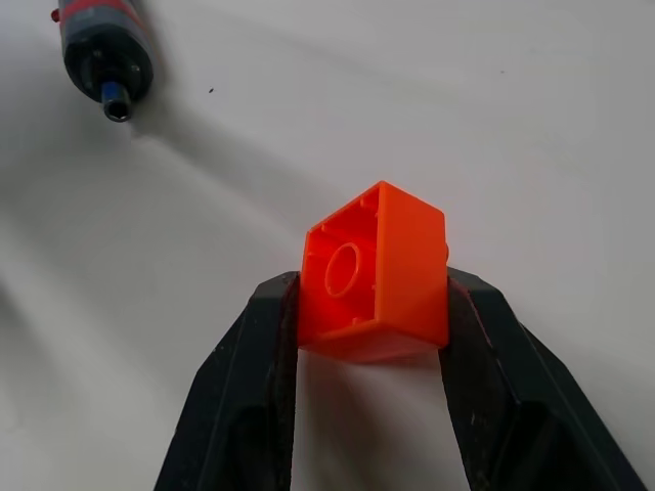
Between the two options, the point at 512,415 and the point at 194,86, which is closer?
the point at 512,415

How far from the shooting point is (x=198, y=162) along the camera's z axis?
16.4cm

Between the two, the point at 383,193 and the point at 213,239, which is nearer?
the point at 383,193

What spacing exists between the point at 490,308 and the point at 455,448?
3.9 centimetres

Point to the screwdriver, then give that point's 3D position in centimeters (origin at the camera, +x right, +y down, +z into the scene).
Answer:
[102,50], at (-9.1, -8.1, 16.5)

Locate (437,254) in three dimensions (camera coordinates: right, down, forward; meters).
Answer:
(0.025, 0.002, 0.086)

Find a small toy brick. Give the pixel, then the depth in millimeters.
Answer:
[376,274], 83 millimeters

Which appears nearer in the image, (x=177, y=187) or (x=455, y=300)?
(x=455, y=300)

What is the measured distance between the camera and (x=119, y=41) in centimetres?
16.7

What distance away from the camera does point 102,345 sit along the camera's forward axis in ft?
0.410

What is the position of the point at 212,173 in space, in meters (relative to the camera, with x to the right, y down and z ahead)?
(-0.043, -0.028, 0.159)

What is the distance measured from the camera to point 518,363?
63 millimetres

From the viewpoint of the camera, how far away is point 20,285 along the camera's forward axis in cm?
14.3

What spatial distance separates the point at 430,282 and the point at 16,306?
0.140 meters

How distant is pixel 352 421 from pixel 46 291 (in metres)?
0.116

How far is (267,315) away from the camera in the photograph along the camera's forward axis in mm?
74

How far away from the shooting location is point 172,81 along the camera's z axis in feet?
0.634

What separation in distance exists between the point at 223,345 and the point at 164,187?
0.109 metres

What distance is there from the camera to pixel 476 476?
70mm
